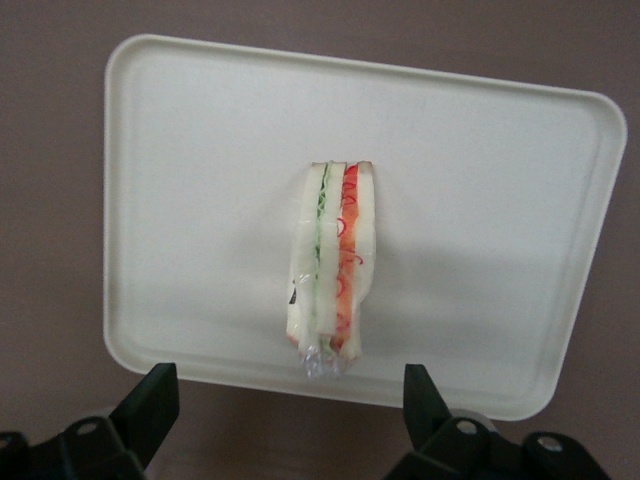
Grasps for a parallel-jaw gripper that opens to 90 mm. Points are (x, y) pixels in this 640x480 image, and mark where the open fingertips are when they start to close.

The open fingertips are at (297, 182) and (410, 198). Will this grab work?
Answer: No

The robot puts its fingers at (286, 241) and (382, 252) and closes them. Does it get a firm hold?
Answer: Yes

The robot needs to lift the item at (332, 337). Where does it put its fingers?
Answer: [[277, 261], [387, 270]]

